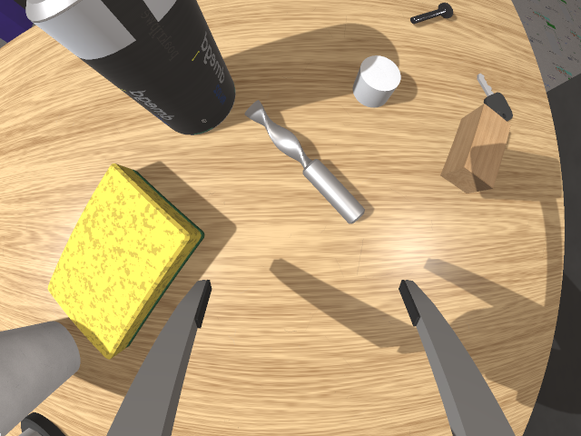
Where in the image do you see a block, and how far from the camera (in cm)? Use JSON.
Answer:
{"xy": [477, 151], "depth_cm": 13.8}

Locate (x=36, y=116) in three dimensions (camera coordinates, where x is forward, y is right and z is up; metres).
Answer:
(0.179, -0.242, 0.096)

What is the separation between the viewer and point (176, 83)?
0.11 metres

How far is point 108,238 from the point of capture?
0.475 ft

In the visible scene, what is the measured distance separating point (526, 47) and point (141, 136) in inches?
13.85

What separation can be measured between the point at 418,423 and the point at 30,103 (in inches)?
17.90

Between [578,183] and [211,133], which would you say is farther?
[578,183]

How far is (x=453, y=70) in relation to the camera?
170mm

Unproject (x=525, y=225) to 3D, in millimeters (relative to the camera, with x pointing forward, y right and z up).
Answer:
(166, 182, -6)

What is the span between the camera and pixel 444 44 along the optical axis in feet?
0.56

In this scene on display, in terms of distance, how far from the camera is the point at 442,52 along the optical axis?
0.561ft

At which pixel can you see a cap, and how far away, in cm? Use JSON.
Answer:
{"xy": [376, 81], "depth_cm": 14.6}

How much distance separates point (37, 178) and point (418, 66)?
32.6cm

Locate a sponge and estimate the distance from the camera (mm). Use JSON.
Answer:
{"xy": [122, 259], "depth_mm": 144}

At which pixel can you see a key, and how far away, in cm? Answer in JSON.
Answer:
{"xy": [495, 100], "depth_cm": 16.5}

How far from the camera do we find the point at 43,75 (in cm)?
18.1

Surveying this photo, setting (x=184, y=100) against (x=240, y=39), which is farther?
(x=240, y=39)

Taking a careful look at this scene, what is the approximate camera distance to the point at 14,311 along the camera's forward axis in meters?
0.18

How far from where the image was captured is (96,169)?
17.5 cm

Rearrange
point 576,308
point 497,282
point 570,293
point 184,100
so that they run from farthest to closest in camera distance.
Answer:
point 570,293 > point 576,308 > point 497,282 > point 184,100

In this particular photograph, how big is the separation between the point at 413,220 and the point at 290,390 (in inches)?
5.50

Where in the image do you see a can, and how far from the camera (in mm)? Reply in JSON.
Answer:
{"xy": [147, 54], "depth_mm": 81}

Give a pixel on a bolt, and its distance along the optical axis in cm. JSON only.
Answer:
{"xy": [442, 11], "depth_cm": 16.2}
